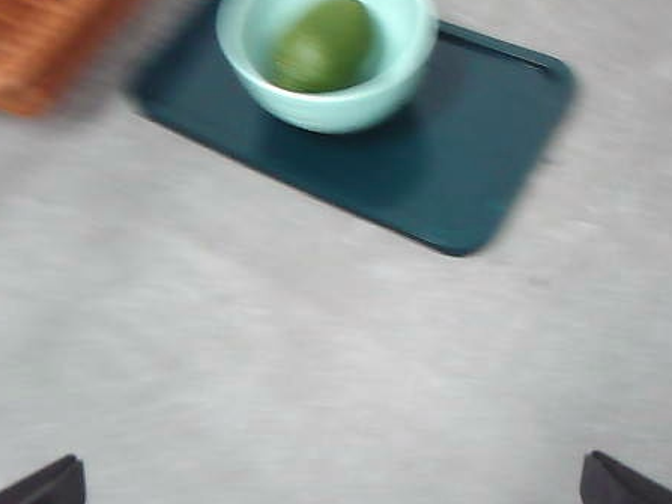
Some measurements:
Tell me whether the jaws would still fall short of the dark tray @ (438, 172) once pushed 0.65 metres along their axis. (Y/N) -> N
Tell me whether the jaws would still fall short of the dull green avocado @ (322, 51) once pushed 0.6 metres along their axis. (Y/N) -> N
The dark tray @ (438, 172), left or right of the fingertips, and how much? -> right: 65 millimetres
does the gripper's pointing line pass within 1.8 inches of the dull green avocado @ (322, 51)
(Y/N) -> N
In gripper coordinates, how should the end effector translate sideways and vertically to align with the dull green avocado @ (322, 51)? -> left: 6 millimetres and up: 70 millimetres
